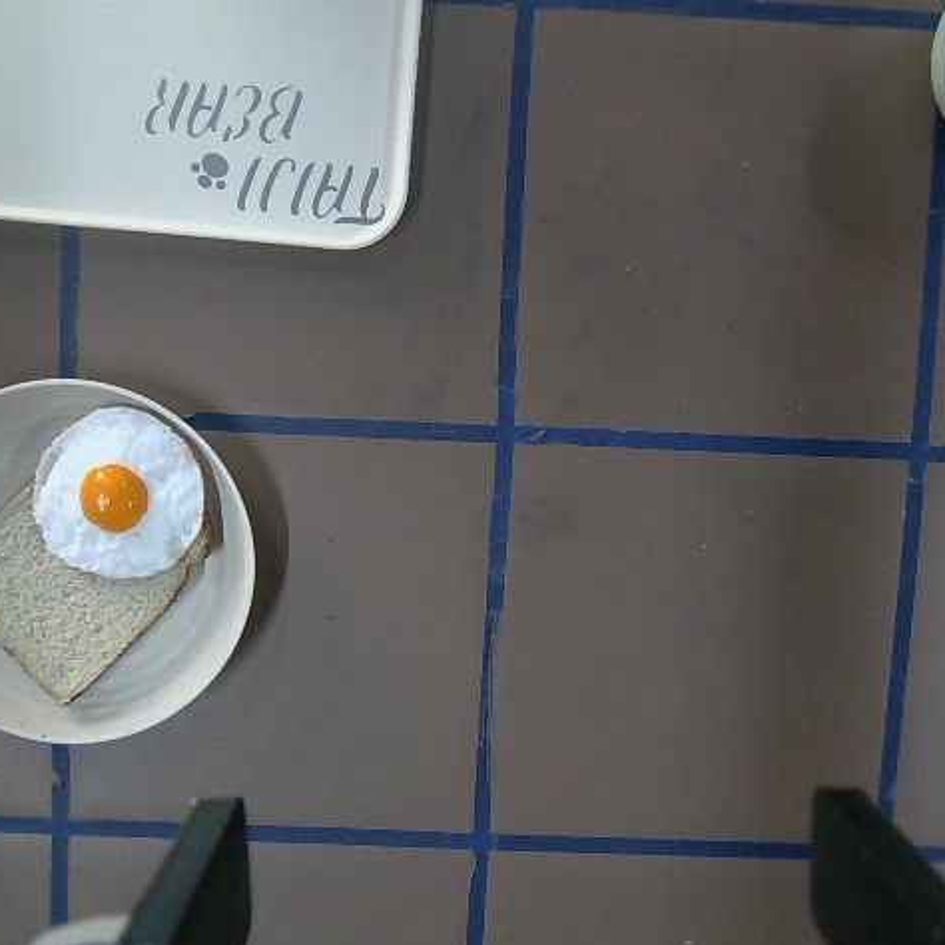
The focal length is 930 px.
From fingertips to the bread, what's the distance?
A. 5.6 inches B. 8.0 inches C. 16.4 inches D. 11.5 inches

C

